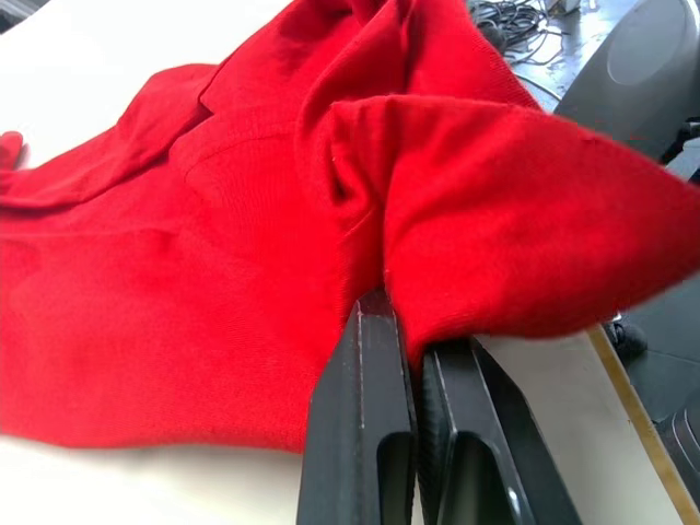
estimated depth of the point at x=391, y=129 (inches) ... 3.3
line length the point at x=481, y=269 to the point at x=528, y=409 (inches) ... 0.9
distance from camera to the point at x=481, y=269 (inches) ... 2.7
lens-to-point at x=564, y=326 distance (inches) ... 2.6
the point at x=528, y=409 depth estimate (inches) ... 2.4
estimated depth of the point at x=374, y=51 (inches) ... 4.6
